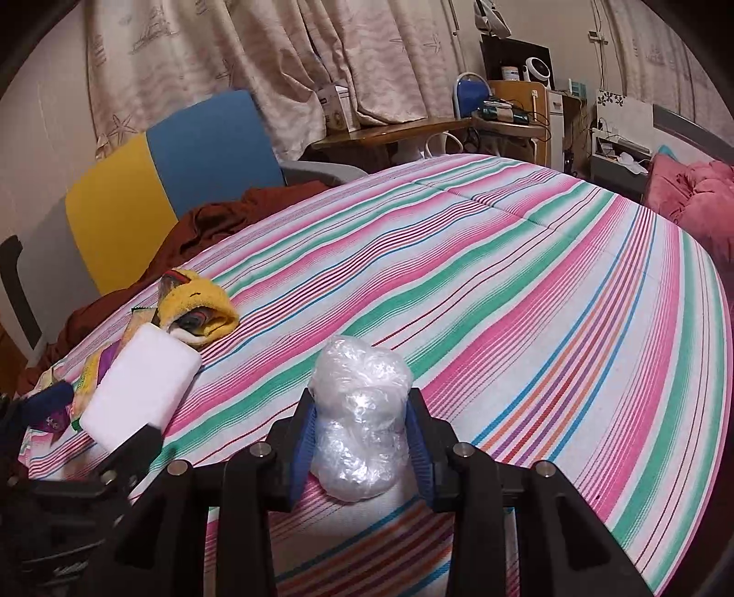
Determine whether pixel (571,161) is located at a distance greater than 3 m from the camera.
No.
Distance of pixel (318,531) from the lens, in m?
Maybe 0.090 m.
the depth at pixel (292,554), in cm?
Depth: 8.3 cm.
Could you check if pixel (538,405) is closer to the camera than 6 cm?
No.
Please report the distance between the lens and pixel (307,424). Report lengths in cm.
9.6 cm from the camera.
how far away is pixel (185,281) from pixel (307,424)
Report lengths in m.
About 0.170 m apart.
